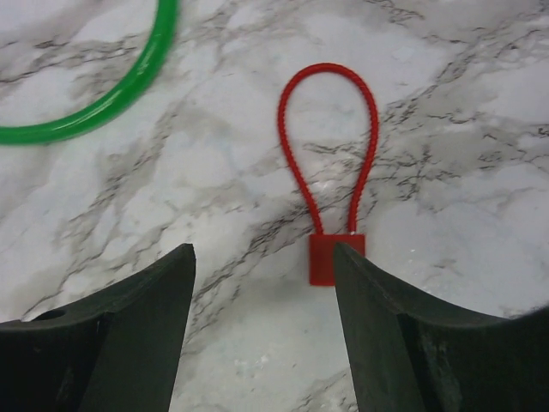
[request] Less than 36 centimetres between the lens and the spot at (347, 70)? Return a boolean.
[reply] true
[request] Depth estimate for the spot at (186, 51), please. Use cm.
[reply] around 22.4 centimetres
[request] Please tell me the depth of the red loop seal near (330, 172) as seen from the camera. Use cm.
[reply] around 21.6 centimetres
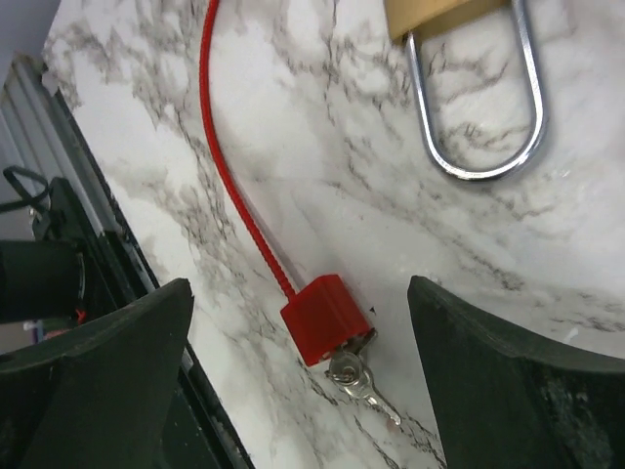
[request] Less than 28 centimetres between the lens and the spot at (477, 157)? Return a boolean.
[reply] true
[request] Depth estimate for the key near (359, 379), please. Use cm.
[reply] around 17.6 centimetres
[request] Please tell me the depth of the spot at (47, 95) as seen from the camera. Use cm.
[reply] around 40.6 centimetres
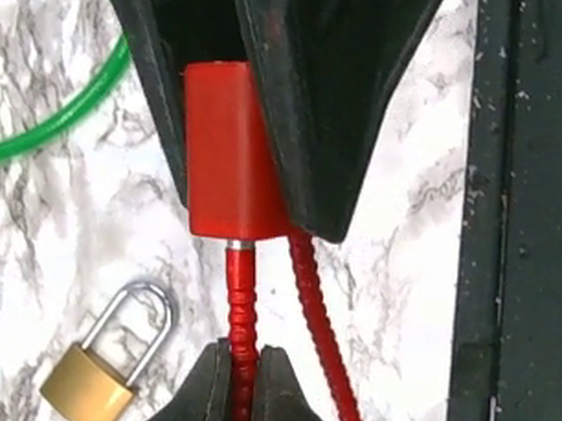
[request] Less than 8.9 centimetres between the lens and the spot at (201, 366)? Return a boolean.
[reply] false
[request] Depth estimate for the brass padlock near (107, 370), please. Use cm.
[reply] around 48.9 centimetres
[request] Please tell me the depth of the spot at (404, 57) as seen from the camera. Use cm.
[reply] around 13.8 centimetres
